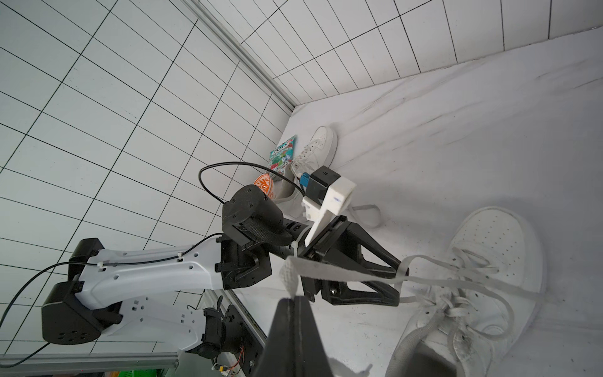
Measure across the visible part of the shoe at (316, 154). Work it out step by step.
Physical size ≈ 8.6 cm
Opposite edges: (305, 146), (329, 165)
Size in the image = √((329 − 305)² + (165 − 146)²) = 31 px
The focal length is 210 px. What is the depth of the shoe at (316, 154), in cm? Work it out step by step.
Depth = focal length × physical size / size in the image = 210 × 8.6 / 31 = 58.3 cm
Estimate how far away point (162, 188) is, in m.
0.689
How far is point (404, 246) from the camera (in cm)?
38.9
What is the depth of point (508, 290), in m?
0.249
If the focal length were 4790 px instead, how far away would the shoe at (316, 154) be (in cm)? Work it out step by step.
Depth = focal length × physical size / size in the image = 4790 × 8.6 / 31 = 1328.8 cm
